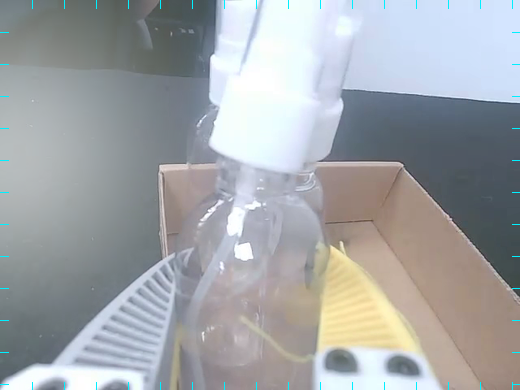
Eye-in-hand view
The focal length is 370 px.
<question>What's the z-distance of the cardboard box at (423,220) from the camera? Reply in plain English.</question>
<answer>Estimated at 22.8 cm.</answer>
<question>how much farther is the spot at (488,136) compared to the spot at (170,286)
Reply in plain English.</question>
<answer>by 34.2 cm</answer>
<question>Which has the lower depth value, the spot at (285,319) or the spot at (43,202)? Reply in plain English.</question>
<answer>The spot at (285,319), by the look of it.</answer>
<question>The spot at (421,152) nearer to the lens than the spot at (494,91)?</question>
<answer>Yes.</answer>
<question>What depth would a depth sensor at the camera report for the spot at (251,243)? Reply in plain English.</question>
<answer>The depth is 9.0 cm.</answer>
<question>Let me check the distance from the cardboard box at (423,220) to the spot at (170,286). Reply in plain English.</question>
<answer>~17.9 cm</answer>
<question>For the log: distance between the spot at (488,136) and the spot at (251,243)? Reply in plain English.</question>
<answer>Straight line: 46.1 cm.</answer>
